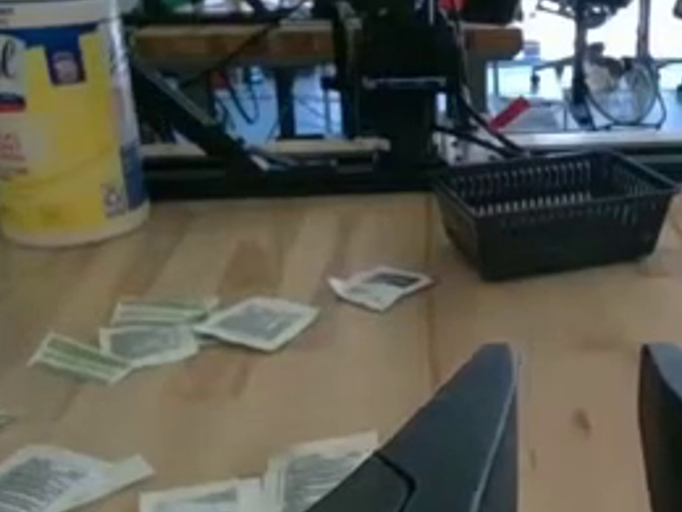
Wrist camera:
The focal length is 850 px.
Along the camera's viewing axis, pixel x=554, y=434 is 40cm out.
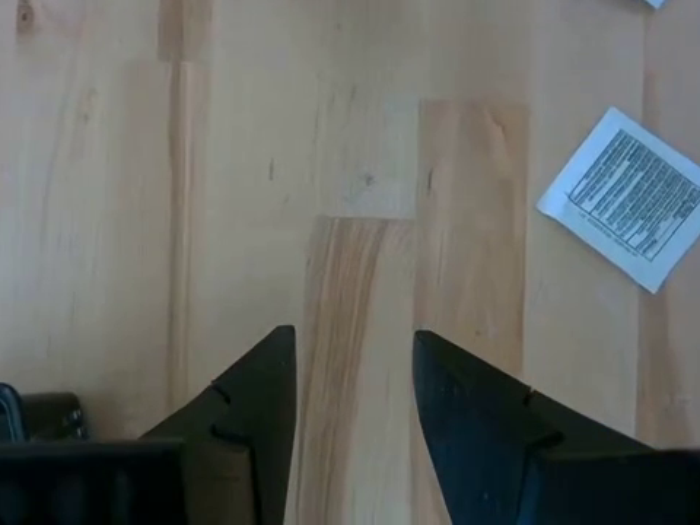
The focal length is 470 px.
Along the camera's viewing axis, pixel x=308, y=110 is 19cm out.
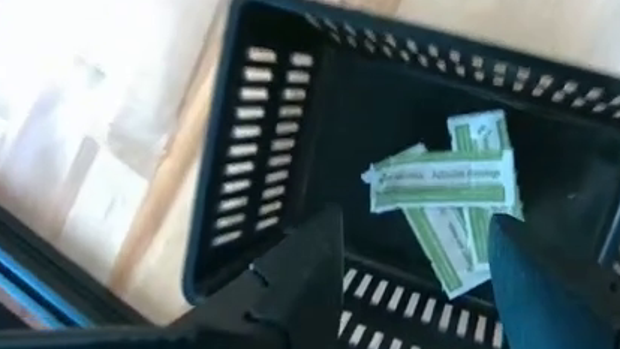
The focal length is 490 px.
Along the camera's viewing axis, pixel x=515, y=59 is 12cm out.
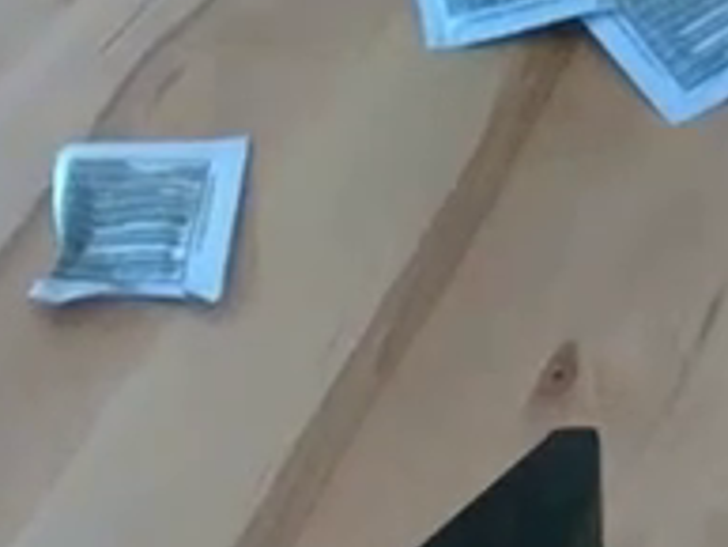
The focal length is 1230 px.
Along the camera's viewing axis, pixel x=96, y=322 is 31cm out.
